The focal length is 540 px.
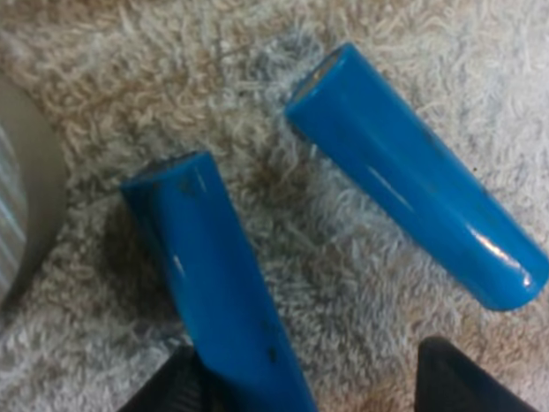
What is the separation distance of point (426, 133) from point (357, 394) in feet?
0.21

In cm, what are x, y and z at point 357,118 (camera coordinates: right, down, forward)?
(1.6, -1.6, 10.0)

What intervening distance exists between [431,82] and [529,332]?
0.07m

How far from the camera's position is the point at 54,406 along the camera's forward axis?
113 millimetres

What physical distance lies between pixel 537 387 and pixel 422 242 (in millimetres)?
59

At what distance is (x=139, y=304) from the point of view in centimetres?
11.2

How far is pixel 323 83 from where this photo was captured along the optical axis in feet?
0.32

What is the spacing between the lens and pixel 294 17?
0.353 ft

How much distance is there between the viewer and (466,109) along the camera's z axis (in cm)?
11.9

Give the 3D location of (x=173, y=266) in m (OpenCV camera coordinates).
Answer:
(-0.018, 0.011, 0.098)

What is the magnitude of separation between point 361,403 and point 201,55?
87 mm

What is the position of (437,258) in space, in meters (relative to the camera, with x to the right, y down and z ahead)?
(0.035, 0.011, 0.115)

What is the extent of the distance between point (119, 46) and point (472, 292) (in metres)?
0.09

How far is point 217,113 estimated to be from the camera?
108 millimetres

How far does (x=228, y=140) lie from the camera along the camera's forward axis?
0.360 ft

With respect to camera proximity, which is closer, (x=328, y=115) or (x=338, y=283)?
(x=328, y=115)

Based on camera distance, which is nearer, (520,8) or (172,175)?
(172,175)

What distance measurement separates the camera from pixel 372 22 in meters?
0.11

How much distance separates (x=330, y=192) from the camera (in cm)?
11.6

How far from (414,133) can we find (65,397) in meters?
0.09

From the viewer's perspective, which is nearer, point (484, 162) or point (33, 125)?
point (33, 125)
